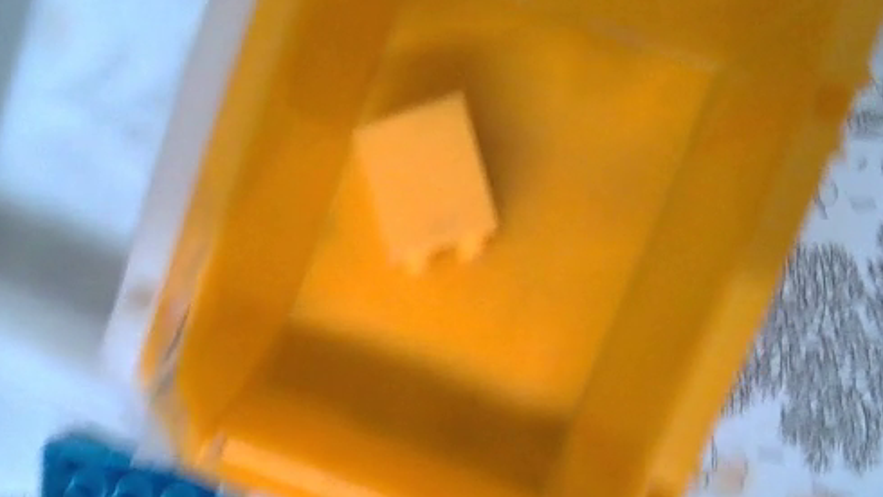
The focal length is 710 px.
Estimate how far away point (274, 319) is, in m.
0.215
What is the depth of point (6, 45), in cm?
23.0
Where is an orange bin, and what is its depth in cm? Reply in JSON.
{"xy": [500, 413], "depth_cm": 22.8}
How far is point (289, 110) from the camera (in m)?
0.164
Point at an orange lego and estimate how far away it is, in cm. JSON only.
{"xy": [418, 161], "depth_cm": 19.0}
